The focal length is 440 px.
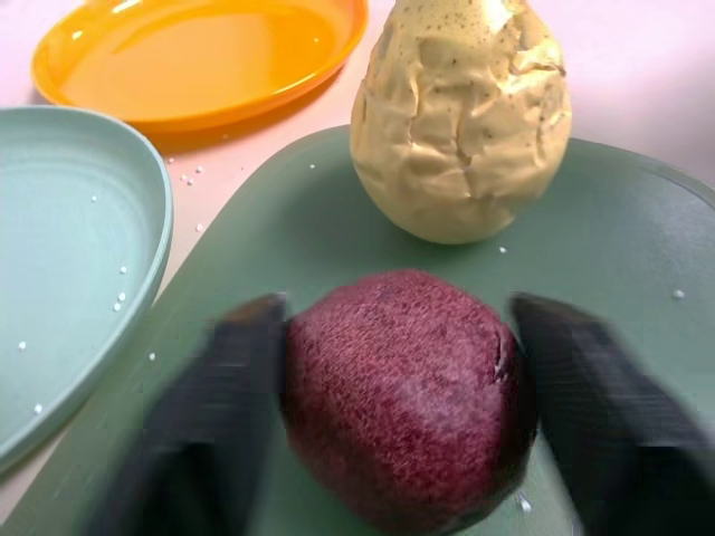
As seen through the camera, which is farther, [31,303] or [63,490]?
[31,303]

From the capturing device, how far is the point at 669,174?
0.586 feet

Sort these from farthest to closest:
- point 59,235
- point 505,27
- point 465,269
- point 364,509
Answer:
point 59,235 → point 465,269 → point 505,27 → point 364,509

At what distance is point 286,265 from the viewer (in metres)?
0.165

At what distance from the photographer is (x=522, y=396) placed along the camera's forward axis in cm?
8.4

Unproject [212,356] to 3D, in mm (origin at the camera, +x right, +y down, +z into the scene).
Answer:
(-25, 15, 77)

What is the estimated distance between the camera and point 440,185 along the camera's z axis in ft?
0.412

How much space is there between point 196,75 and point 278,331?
0.229 meters

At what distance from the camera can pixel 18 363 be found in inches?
5.78

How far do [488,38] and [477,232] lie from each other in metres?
0.055

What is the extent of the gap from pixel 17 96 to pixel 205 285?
0.223 metres

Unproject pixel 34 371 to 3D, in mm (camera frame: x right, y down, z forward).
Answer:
(-106, 33, 144)

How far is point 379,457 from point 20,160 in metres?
0.227

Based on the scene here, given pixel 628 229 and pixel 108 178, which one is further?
pixel 108 178

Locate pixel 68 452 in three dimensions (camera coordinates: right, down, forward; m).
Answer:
(-0.084, 0.053, 0.128)

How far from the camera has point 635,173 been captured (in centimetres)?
18.0

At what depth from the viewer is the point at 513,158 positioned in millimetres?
121

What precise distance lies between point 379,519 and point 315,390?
25mm

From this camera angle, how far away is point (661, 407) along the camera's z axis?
2.42 inches

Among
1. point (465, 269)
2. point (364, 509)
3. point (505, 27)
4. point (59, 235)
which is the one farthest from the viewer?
point (59, 235)

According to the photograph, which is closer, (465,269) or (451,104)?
(451,104)

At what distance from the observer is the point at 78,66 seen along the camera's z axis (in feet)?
0.891

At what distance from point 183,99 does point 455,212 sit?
0.186 meters
